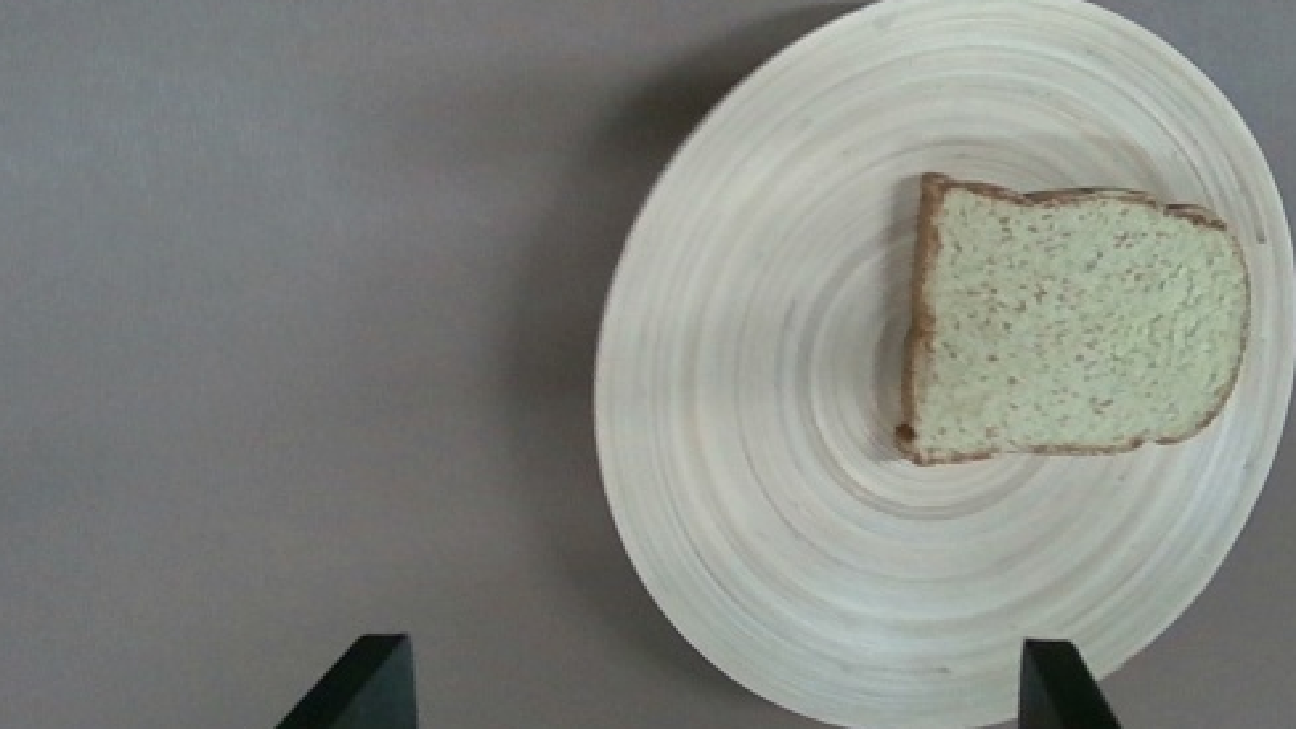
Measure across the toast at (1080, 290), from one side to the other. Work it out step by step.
Physical size ≈ 11.2 cm
Edge pixels: (1069, 454), (1088, 190)
Size in the image = √((1088 - 1069)² + (454 - 190)²) = 265 px
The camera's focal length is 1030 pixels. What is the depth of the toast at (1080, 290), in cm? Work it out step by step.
Depth = focal length · physical size / size in the image = 1030 · 11.2 / 265 = 43.5 cm
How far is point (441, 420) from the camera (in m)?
0.388
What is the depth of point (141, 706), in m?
0.372
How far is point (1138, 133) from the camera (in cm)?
42.1
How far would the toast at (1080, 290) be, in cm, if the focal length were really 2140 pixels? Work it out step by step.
Depth = focal length · physical size / size in the image = 2140 · 11.2 / 265 = 90.4 cm
